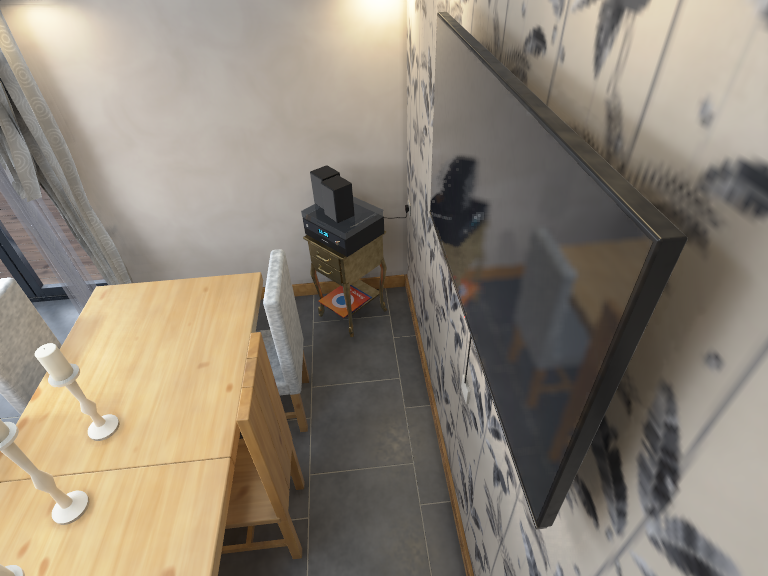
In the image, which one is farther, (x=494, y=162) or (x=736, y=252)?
(x=494, y=162)

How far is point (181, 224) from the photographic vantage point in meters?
3.176

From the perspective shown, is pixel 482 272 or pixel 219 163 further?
pixel 219 163

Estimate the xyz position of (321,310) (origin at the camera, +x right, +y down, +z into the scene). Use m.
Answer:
(-0.463, 0.167, 3.427)

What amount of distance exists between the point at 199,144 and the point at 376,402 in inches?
75.84

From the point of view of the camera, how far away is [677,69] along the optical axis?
53.7cm

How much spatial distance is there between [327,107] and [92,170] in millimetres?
1516

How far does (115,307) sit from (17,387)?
0.570m

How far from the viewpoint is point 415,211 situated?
9.364 feet

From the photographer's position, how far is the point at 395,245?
3470mm

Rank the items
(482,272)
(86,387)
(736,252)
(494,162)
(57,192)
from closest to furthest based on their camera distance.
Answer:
(736,252), (494,162), (482,272), (86,387), (57,192)

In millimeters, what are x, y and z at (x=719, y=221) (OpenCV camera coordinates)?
(359, -71, 495)

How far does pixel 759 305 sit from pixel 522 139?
425 mm

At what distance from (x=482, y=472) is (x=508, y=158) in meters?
1.266

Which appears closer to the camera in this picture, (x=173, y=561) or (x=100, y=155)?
(x=173, y=561)

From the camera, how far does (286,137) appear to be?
286.0 cm

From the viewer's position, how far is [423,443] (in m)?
2.655

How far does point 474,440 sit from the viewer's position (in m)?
1.785

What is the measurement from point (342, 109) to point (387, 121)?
0.285 meters

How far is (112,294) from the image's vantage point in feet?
8.669

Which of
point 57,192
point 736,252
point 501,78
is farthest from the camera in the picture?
point 57,192

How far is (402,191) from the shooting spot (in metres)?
3.182

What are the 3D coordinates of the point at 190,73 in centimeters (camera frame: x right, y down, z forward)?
(-107.7, -119.4, 257.5)
